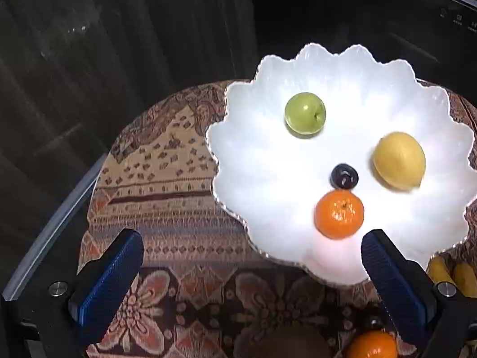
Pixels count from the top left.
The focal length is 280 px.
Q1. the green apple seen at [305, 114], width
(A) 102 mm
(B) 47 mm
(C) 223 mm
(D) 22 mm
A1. B

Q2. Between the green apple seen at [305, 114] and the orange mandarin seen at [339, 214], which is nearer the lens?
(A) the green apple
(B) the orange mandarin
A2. B

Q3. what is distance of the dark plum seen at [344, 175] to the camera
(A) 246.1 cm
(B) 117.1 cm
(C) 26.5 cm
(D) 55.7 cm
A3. C

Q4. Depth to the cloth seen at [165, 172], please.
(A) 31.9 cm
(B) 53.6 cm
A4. A

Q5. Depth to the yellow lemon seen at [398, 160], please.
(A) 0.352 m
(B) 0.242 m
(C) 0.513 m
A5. B

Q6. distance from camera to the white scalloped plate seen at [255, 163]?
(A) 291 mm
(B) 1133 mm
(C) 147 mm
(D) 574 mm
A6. A

